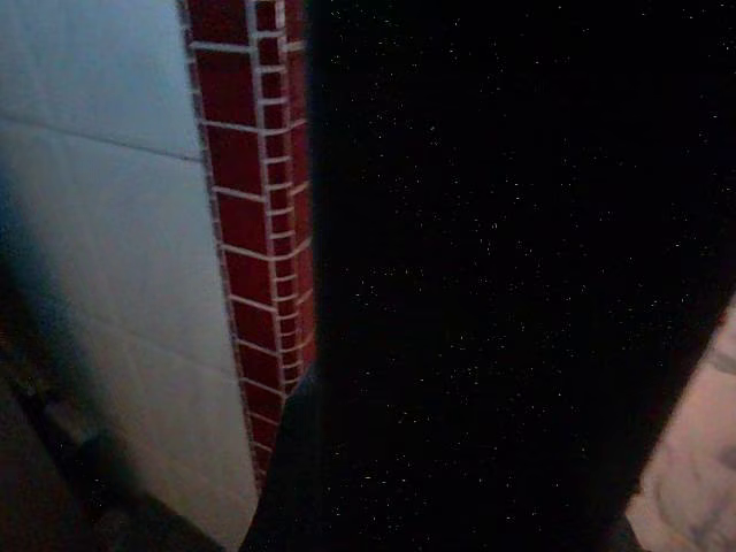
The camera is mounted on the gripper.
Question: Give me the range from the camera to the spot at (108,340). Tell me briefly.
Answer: Depth: 53.8 centimetres.

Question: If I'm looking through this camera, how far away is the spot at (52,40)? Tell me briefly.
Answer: 33.0 centimetres.

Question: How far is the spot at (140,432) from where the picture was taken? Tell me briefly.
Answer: 64.4 centimetres or so.

